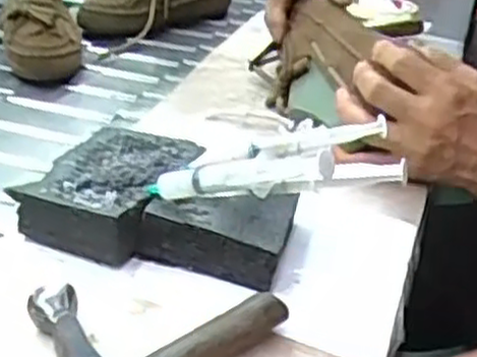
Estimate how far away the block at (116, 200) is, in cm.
52.1
